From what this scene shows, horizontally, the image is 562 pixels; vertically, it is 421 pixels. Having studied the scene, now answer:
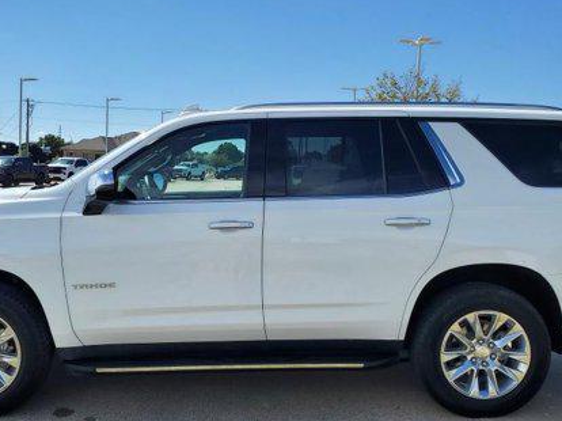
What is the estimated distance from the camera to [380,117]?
4145mm

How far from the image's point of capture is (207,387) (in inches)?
181

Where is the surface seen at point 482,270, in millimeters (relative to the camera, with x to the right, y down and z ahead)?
(1281, 385, 4089)

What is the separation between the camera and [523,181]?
4069 mm

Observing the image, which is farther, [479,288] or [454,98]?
[454,98]

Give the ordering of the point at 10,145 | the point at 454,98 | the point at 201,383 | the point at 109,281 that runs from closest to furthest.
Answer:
1. the point at 109,281
2. the point at 201,383
3. the point at 454,98
4. the point at 10,145

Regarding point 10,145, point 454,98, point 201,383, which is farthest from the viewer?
point 10,145

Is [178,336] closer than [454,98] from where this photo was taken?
Yes

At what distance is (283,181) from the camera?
398 centimetres

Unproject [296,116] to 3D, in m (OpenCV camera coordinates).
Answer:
(0.10, -0.60, 4.12)

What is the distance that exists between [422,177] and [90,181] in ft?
6.76

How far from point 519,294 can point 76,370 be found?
111 inches

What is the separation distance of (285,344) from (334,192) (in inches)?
39.3

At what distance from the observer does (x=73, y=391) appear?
4455 millimetres

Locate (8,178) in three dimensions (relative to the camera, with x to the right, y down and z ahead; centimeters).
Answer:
(-1465, -172, 3391)

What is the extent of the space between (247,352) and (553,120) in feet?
8.06

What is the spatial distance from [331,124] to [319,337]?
1.35m

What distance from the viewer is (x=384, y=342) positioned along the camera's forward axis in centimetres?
402

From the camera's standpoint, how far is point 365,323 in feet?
13.0

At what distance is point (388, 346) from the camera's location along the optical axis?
403cm

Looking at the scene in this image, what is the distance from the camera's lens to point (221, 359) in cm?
389

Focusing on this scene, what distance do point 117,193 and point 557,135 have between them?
2824 millimetres

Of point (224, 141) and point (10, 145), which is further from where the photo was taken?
point (10, 145)
